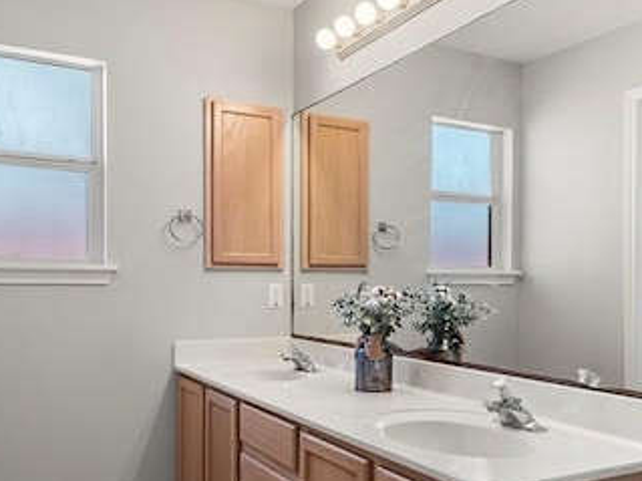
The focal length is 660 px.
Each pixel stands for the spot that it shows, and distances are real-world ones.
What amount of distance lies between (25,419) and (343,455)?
1594 mm

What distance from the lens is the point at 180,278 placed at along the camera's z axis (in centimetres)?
288

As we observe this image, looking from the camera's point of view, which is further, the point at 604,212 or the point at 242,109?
the point at 242,109

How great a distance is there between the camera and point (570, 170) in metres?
1.74

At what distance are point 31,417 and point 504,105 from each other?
6.93 ft

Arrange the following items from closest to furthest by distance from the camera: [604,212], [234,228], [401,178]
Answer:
[604,212] → [401,178] → [234,228]

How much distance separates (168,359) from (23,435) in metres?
0.62

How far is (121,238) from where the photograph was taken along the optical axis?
9.09 feet

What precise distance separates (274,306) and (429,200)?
1115 millimetres

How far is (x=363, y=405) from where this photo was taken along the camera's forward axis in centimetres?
195

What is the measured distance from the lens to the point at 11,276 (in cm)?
258

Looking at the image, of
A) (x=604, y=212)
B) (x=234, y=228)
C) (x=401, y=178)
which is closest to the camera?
(x=604, y=212)

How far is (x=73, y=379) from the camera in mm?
2680

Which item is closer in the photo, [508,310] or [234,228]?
[508,310]

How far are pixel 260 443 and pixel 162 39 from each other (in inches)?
71.1

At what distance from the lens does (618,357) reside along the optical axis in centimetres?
157

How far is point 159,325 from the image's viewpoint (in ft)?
9.29

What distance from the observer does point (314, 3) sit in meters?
3.02

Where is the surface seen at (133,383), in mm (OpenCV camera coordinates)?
(-787, 608, 2783)

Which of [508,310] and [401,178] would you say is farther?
[401,178]

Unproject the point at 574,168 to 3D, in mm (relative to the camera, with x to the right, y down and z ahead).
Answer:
(669, -187, 1730)

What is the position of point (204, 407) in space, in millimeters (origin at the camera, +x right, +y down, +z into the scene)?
(-446, 646, 2519)

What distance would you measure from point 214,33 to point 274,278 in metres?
1.13
